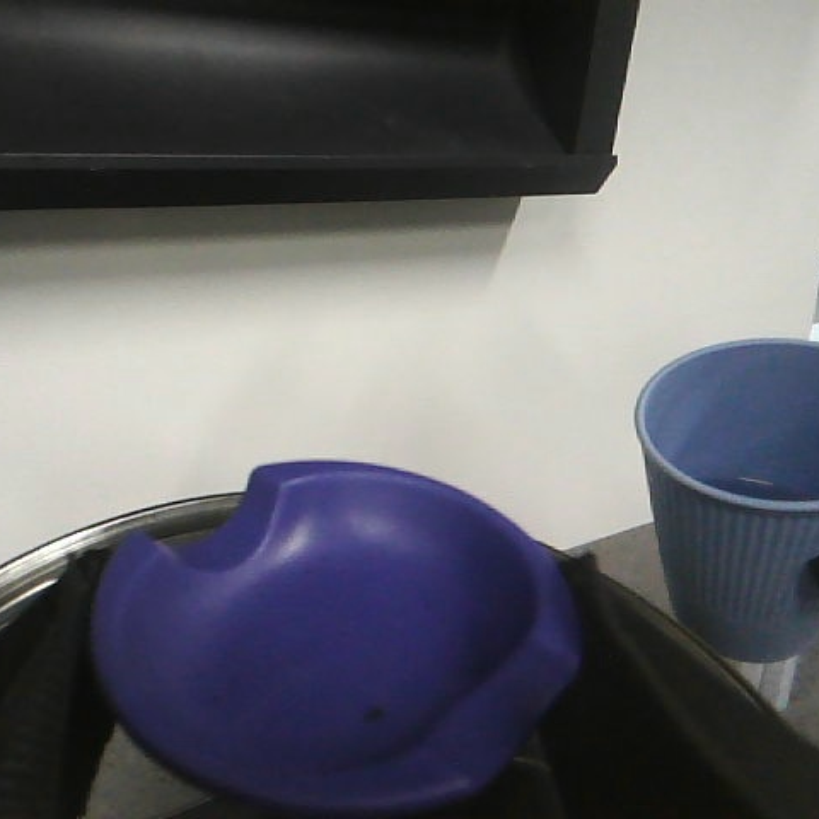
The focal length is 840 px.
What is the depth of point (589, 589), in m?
0.10
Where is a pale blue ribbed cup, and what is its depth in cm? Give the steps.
Pixel: (758, 430)
Opposite edges: (759, 340), (759, 661)
Size in the image = 661 - 340 = 321 px
Real size ~ 12.0 cm
Depth = focal length * real size / size in the image = 840 * 12.0 / 321 = 31.4 cm
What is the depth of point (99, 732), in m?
0.10
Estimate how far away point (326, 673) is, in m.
0.10
